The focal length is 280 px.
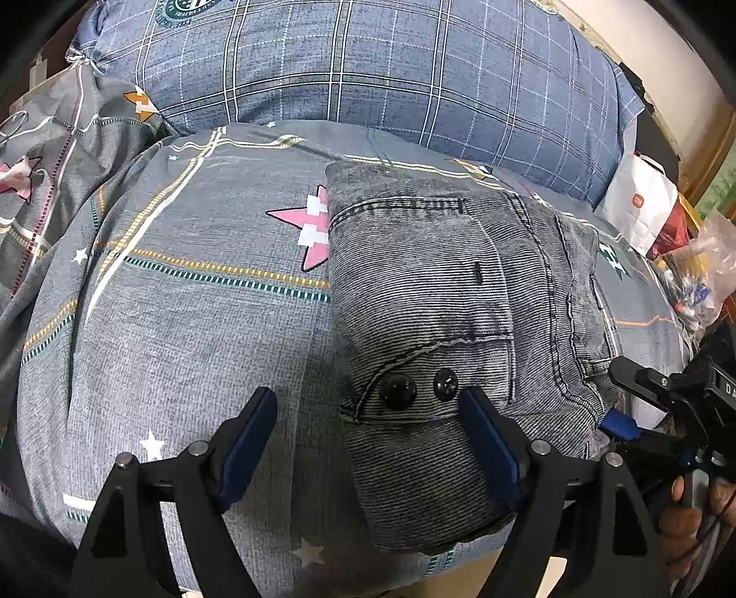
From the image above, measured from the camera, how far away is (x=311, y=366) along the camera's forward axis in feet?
0.457

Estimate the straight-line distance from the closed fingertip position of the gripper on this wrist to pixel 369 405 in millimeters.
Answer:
19

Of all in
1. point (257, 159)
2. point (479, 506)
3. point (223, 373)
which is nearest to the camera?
point (479, 506)

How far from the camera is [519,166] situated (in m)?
0.427

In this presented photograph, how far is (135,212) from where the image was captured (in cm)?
16.2

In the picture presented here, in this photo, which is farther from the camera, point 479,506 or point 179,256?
point 179,256

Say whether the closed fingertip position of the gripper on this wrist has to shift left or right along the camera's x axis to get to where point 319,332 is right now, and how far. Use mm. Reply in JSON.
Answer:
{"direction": "left", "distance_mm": 25}

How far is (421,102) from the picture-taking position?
33.3cm

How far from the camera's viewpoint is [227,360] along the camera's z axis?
12.9 cm

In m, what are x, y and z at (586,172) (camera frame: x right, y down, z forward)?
(0.491, -0.317, 0.430)

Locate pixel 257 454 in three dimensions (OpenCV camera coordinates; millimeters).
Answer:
(-40, 51, 87)

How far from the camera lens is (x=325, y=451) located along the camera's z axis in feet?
0.390

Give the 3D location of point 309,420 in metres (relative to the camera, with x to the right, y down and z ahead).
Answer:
(-0.027, 0.050, 0.125)

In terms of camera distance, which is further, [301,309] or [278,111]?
[278,111]

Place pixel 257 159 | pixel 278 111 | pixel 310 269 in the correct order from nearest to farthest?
pixel 310 269, pixel 257 159, pixel 278 111

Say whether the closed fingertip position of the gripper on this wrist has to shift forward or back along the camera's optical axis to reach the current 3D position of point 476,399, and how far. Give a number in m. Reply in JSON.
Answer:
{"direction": "back", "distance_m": 0.030}

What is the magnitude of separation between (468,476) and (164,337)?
159 mm

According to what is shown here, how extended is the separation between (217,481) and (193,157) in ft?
1.029

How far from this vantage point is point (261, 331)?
0.466ft

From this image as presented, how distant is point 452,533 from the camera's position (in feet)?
0.261

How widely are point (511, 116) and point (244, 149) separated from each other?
43.1 centimetres

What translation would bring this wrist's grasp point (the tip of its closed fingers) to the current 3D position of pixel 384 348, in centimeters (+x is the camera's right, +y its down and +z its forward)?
(0.7, -2.0, -1.3)

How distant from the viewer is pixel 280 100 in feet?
0.977

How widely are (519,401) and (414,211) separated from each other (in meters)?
0.115

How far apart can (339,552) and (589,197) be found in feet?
2.542

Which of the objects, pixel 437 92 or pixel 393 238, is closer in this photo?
pixel 393 238

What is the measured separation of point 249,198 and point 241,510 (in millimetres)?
211
